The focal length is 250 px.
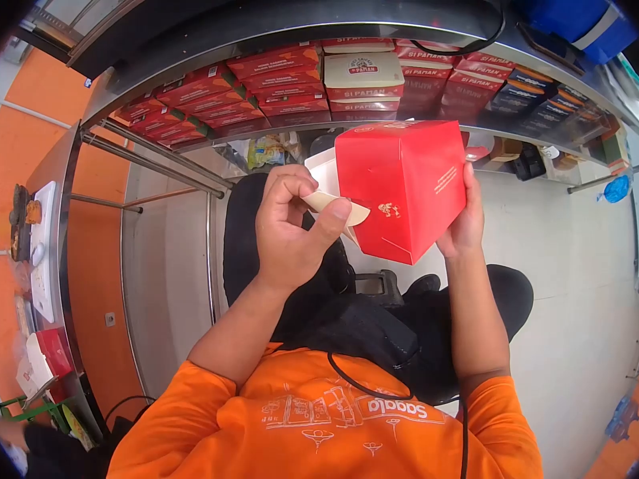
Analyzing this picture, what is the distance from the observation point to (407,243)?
0.196 metres

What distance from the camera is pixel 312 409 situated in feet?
0.734

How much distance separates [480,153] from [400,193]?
2.860 ft

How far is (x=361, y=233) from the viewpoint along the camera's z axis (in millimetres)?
232

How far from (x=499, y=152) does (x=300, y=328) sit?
104.2 cm

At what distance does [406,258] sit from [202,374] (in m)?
0.287

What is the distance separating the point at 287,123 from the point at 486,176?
91.0 cm

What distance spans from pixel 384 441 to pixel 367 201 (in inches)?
9.45

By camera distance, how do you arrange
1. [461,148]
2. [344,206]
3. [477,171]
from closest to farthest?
[344,206]
[461,148]
[477,171]

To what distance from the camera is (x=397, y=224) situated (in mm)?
193

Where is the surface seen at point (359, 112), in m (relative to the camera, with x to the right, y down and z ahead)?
(0.103, -0.341, 0.592)

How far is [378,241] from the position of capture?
0.219 metres

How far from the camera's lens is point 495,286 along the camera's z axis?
410mm

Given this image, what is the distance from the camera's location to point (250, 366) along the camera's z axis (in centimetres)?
32.2

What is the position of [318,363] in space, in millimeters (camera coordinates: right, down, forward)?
(-2, 172, 315)

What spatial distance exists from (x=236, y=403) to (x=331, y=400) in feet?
0.368

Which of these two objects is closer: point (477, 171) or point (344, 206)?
point (344, 206)

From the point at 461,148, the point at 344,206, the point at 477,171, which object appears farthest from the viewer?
the point at 477,171

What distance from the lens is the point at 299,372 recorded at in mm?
302

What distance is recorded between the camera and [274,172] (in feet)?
0.809

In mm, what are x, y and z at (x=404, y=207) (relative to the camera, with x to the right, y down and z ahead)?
(65, -25, 182)
